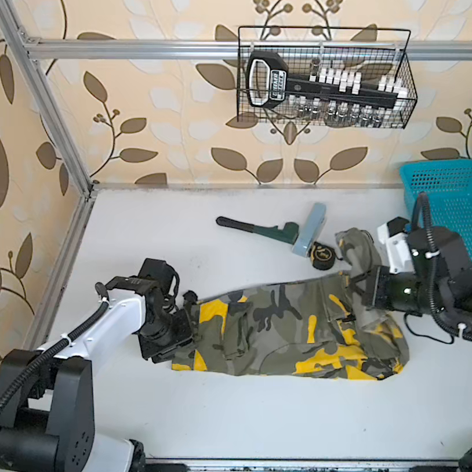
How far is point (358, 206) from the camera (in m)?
1.19
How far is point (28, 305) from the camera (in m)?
1.00
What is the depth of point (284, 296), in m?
0.96
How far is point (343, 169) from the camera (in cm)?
122.0
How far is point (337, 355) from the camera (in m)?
0.88
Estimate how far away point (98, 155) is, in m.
1.19
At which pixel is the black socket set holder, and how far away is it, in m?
(269, 83), 0.866 m
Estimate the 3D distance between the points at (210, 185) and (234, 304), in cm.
44.5
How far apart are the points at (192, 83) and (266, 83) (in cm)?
23.3
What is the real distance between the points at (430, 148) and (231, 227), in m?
0.59
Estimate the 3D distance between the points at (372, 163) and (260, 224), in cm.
36.7
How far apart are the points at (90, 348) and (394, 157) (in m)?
0.96
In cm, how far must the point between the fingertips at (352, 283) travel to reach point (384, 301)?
10.3
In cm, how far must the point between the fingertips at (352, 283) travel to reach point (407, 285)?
13.8
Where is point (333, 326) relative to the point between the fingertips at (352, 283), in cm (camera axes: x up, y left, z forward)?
-11.9, 0.0, 19.6
